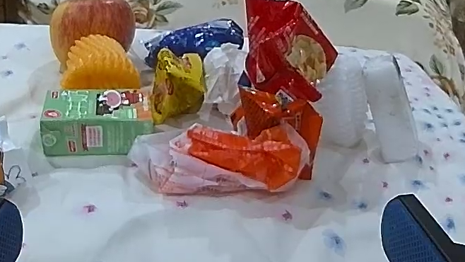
Query: If the robot pushed the apple at pixel [84, 15] sideways toward the blue packet at pixel [202, 38], would it push to the right or left, as seen by the camera?
A: right
B: left
Result: A
Query: Would the horizontal pixel coordinate of the centre be larger than that of the apple at pixel [84, 15]?
A: no
B: yes
Result: B
